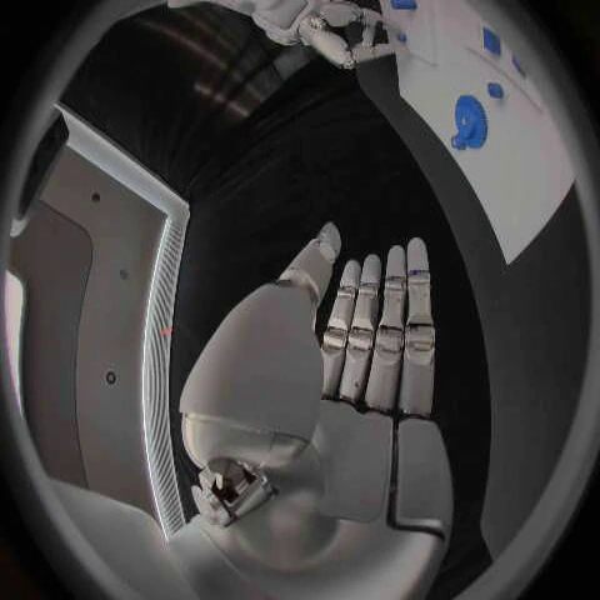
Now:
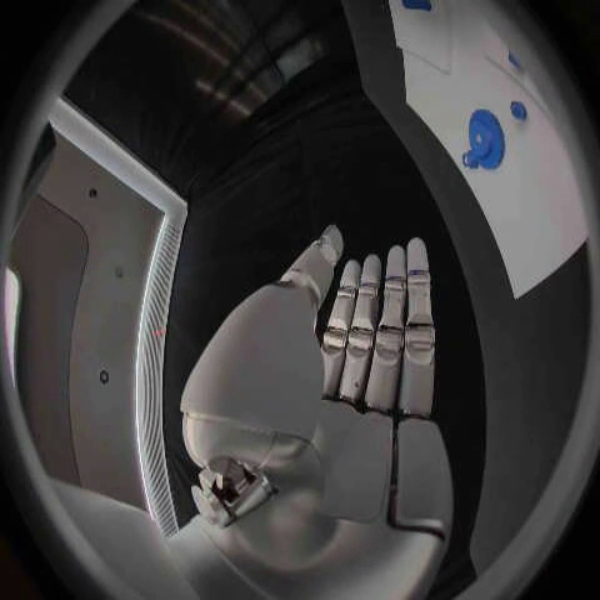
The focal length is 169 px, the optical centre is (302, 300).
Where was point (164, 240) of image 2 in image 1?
[167, 240]
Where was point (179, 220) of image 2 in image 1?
[181, 221]
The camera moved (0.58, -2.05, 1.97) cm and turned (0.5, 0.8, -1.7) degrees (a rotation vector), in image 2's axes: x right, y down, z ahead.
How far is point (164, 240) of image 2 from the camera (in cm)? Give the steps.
In image 1: (167, 240)
Lens distortion: too large to triangulate
Depth ≈ 127.2 cm
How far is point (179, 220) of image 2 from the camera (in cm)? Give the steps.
In image 1: (181, 221)
Lens distortion: too large to triangulate
Depth ≈ 141.6 cm
